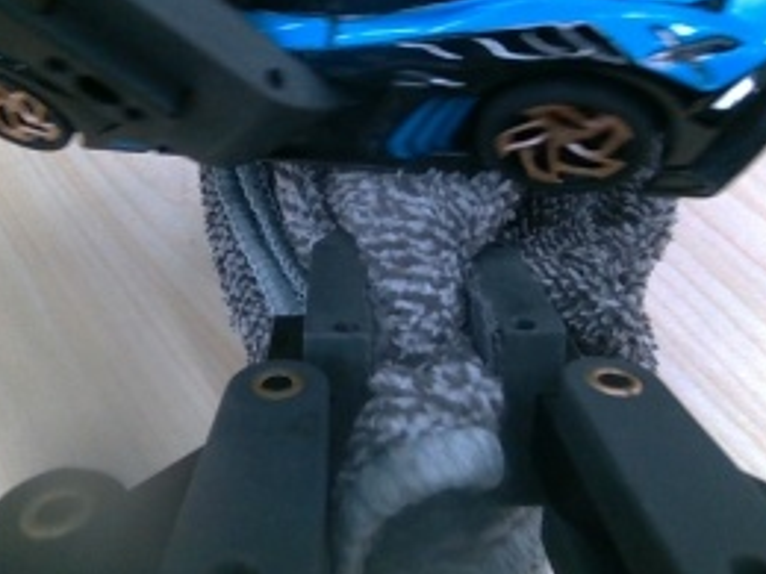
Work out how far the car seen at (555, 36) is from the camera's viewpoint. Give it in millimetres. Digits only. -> 77
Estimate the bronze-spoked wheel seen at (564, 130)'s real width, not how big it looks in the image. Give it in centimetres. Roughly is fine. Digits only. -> 2
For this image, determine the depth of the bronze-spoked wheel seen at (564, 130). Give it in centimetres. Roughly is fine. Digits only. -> 8
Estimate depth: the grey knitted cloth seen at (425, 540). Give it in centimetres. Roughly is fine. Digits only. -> 8
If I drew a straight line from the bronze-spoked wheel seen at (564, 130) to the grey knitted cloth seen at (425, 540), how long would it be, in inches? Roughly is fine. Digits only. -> 2
